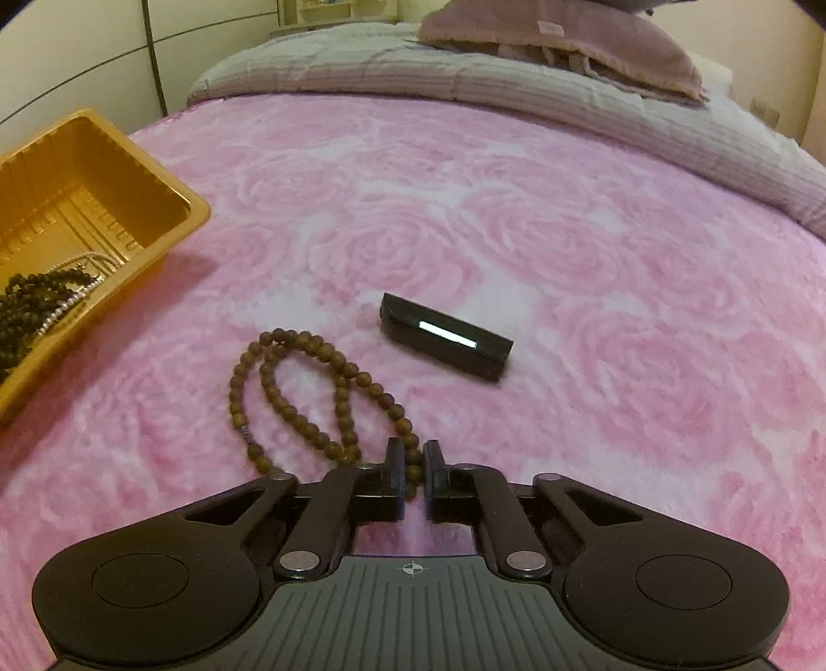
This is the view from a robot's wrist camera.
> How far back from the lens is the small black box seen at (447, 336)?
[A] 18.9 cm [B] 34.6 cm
[A] 18.9 cm
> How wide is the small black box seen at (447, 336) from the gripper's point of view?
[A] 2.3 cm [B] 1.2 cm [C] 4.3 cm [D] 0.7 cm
[A] 2.3 cm
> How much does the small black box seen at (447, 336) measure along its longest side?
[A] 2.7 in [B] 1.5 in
[A] 2.7 in
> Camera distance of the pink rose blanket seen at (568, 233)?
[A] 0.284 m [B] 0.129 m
[A] 0.284 m
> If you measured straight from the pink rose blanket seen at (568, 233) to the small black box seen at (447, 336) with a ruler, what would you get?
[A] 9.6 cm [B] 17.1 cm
[B] 17.1 cm
